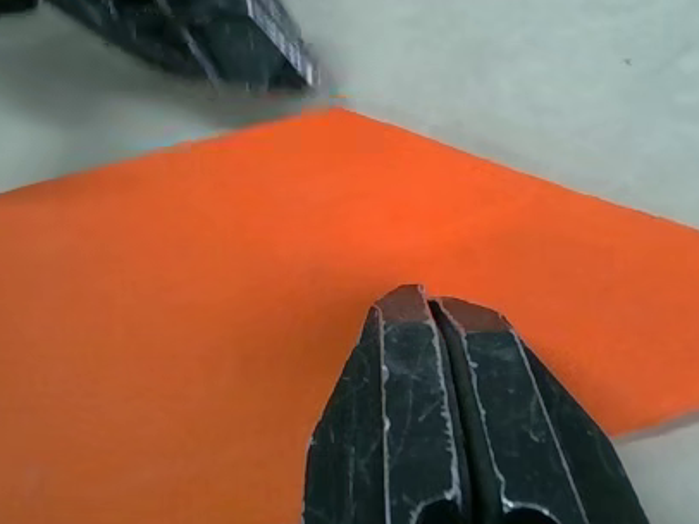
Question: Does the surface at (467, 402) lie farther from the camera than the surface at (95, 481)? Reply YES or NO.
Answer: NO

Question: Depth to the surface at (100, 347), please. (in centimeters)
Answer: 10.9 cm from the camera.

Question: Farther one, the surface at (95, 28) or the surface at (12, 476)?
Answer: Probably the surface at (95, 28).

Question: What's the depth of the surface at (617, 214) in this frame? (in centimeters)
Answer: 11.1 cm, roughly.

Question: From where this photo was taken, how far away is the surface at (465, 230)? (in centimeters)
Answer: It's about 11.2 cm away.

